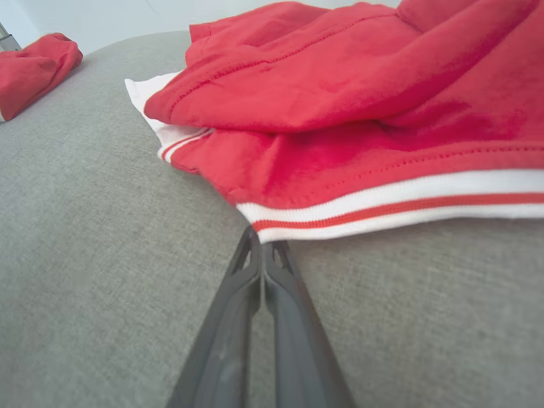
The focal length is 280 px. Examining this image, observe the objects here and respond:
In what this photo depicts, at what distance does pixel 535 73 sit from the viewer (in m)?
0.093

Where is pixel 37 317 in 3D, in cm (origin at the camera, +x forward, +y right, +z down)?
(12.6, -11.2, 5.4)

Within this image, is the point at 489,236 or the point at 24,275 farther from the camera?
the point at 24,275

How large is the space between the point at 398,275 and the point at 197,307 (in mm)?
75

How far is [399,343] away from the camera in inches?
3.14

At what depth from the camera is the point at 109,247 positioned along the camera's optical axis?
0.137 metres

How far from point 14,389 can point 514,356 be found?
0.612 ft

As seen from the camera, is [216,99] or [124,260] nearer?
[124,260]

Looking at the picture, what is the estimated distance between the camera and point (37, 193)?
0.608 ft

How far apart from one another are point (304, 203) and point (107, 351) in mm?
98

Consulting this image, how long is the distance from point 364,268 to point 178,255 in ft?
0.257

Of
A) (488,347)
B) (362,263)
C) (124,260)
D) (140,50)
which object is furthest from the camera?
(140,50)

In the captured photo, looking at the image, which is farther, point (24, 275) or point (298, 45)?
point (298, 45)

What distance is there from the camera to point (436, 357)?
0.246 ft

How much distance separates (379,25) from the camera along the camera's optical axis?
0.170 meters

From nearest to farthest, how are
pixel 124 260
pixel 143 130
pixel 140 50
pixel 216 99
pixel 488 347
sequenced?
pixel 488 347, pixel 124 260, pixel 216 99, pixel 143 130, pixel 140 50

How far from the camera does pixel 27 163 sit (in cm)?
21.7

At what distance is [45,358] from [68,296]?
0.028 m

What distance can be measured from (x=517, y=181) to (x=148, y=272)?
0.146m

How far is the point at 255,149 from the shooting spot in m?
0.127

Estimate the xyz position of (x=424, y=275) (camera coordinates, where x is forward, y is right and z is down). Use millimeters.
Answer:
(90, 51, 24)

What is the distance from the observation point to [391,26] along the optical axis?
0.552 feet

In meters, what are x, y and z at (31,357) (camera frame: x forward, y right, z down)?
(0.114, -0.107, 0.068)
